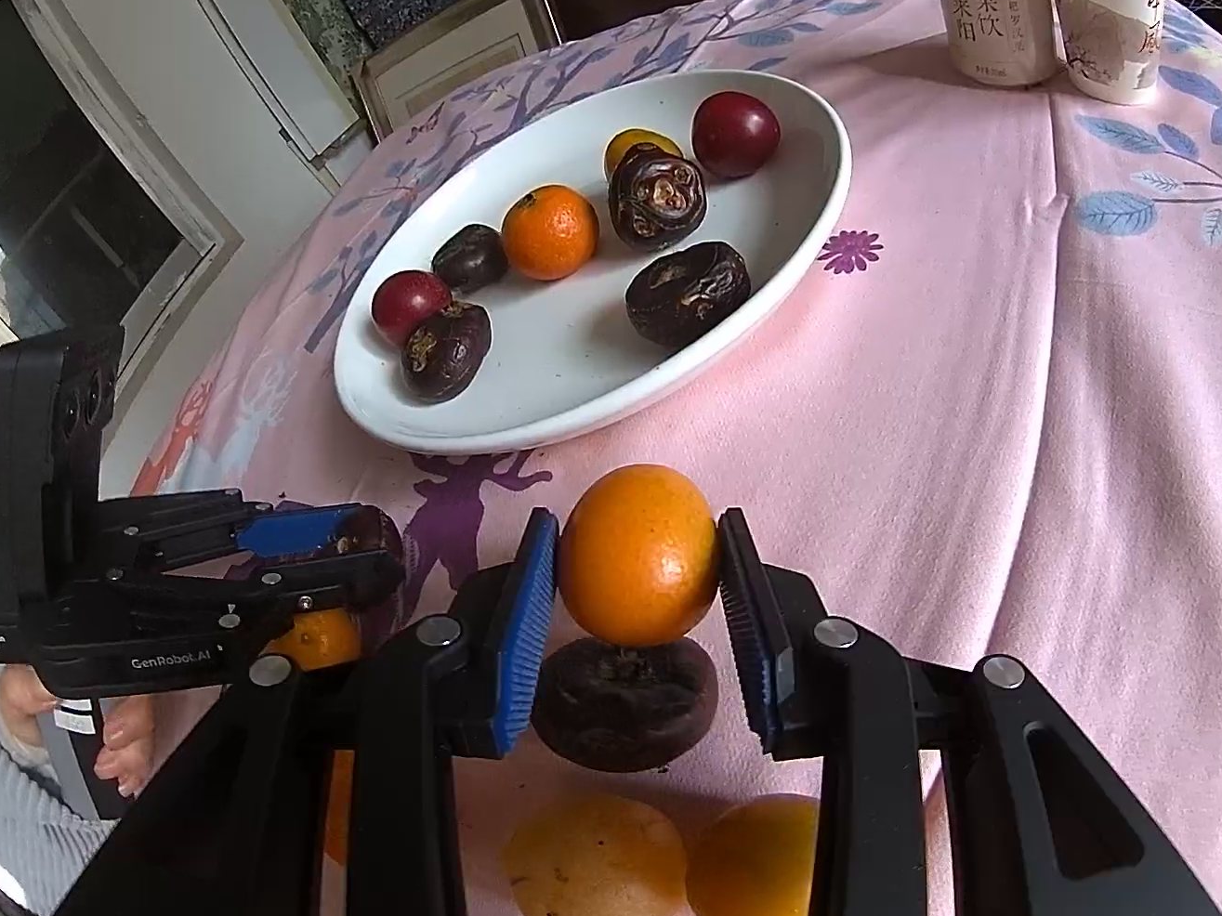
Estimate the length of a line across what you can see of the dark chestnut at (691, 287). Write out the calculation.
True size ≈ 4.2 cm
Endpoints: (634, 328), (739, 255)
Apparent size = √((739 - 634)² + (328 - 255)²) = 128 px
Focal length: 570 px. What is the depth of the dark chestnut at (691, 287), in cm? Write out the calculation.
Depth = focal length · true size / apparent size = 570 · 4.2 / 128 = 18.7 cm
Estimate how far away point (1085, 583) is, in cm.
10.2
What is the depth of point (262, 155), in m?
1.149
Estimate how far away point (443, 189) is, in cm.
33.0
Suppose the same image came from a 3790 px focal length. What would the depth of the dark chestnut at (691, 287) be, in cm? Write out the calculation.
Depth = focal length · true size / apparent size = 3790 · 4.2 / 128 = 124.4 cm
